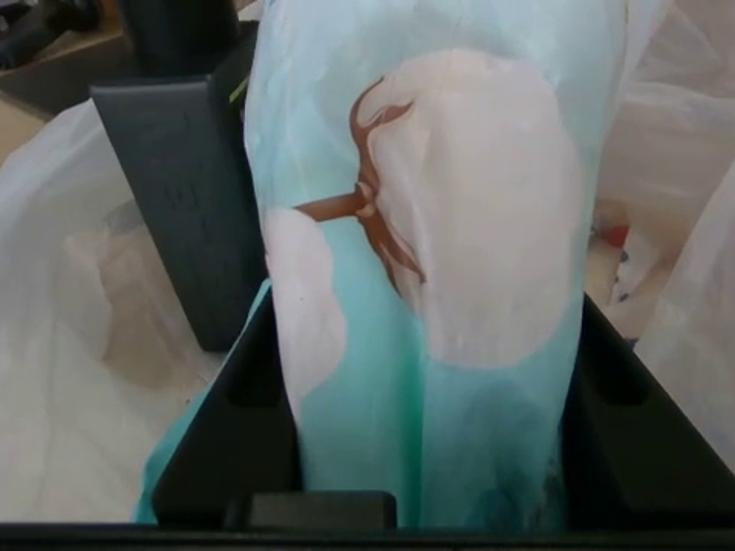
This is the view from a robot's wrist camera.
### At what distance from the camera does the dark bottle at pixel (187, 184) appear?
The distance between the lens and the dark bottle at pixel (187, 184) is 13.3 centimeters.

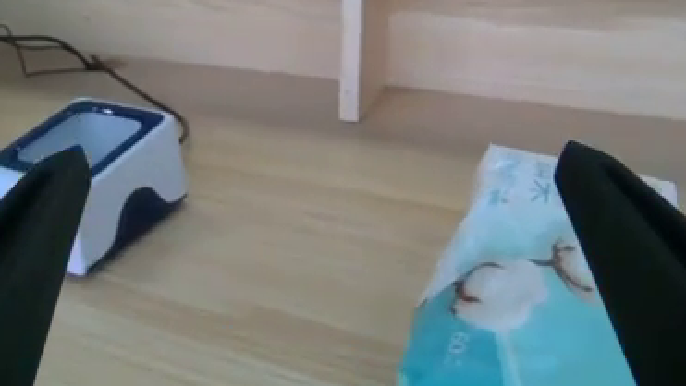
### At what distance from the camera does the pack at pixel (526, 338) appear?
The distance between the lens and the pack at pixel (526, 338) is 23.7 centimeters.

